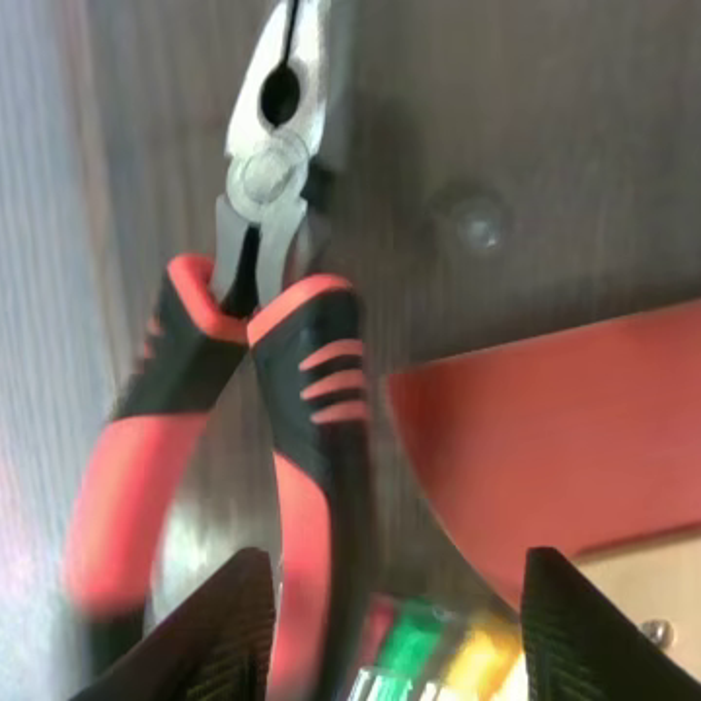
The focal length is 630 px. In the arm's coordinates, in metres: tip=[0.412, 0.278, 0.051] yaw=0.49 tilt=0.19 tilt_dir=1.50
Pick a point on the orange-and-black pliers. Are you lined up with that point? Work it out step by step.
Orange-and-black pliers: at (240, 304)
Going straight down, the gripper lands at: (364, 435)
Offset right in the picture ≈ -0.025 m
Offset up in the picture ≈ 0.034 m
Picture right, in the arm's axes = (cos(yaw), sin(yaw)) = (cos(0.49), sin(0.49)) = (0.882, 0.471)
Picture up, in the arm's axes = (-sin(yaw), cos(yaw)) = (-0.471, 0.882)
Move = offset right · picture right + offset up · picture up = -0.025 · (0.882, 0.471) + 0.034 · (-0.471, 0.882) = (-0.038, 0.018) m
Goal = tip + move = (0.412, 0.278) + (-0.038, 0.018) = (0.374, 0.296) m
Distance to move = √((-0.038)² + 0.018²) = 0.042 m
Lined up (within 0.02 m)? 0.042 ≥ 0.02, so no
